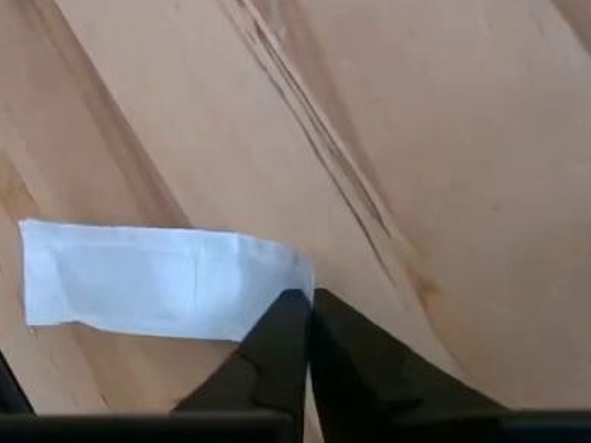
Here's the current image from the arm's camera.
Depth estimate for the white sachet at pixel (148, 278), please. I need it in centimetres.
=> around 12.6 centimeters
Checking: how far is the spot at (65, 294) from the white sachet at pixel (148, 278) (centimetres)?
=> around 3.2 centimeters
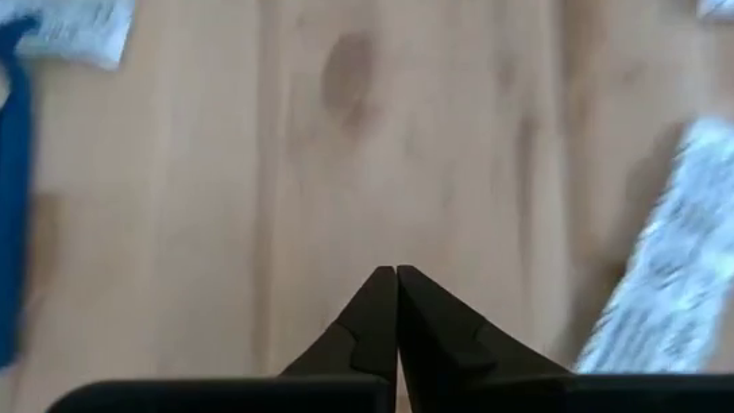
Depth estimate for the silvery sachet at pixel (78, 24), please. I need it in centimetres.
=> around 15.6 centimeters
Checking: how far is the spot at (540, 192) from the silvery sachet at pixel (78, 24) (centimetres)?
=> around 17.1 centimeters
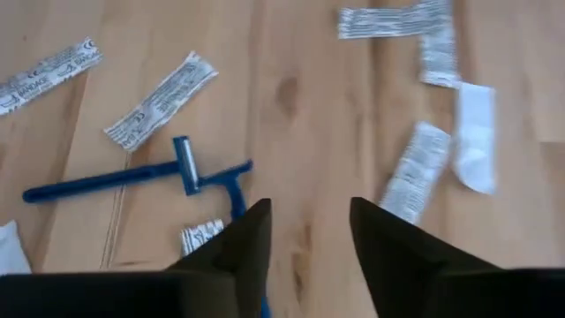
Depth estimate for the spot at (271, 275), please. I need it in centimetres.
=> around 19.0 centimeters
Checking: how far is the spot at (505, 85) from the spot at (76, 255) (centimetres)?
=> around 34.3 centimeters
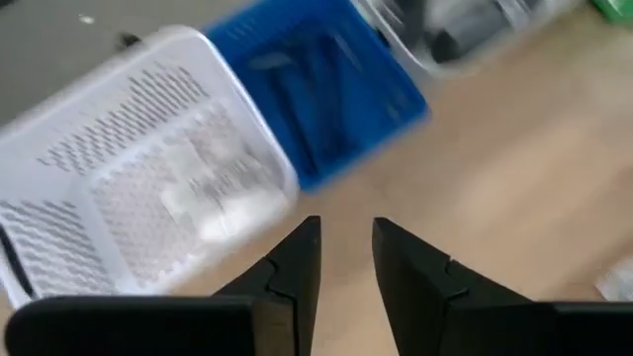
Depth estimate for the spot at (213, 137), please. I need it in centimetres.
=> around 29.1 centimeters
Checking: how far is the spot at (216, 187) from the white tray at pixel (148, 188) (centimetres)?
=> around 6.3 centimeters
